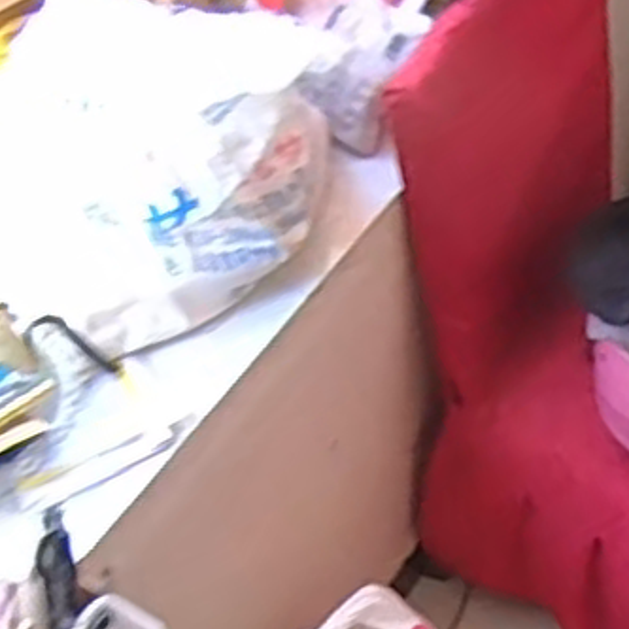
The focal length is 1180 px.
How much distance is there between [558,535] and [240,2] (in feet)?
2.654

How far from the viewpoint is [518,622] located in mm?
1676

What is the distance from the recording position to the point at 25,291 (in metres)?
1.088

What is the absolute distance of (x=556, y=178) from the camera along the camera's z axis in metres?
1.461

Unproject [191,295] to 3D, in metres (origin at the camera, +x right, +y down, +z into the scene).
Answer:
(-0.117, -0.018, 1.123)

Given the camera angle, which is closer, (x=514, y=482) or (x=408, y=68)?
(x=408, y=68)

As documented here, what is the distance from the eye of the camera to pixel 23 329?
108.3 centimetres

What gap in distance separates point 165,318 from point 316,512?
0.354 meters

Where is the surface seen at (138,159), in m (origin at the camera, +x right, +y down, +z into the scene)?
(-0.155, -0.137, 1.038)

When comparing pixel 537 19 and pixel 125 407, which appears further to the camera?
pixel 537 19

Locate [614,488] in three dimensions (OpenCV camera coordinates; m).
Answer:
(0.356, 0.206, 1.404)

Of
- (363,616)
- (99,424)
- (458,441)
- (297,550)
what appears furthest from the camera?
(458,441)

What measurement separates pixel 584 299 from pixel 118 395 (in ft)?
2.133

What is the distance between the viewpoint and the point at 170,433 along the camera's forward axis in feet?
3.456

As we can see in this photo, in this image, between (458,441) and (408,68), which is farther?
(458,441)

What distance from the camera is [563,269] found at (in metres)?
1.466

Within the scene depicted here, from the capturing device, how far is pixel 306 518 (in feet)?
4.404

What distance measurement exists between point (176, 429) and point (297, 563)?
1.135 feet

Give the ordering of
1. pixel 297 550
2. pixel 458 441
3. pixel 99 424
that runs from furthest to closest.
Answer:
pixel 458 441 > pixel 297 550 > pixel 99 424

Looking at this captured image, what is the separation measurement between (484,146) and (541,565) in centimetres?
62.5

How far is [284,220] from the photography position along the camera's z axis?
3.739ft

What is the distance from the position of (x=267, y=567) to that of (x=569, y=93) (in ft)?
2.245

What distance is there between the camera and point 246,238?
112.5 cm
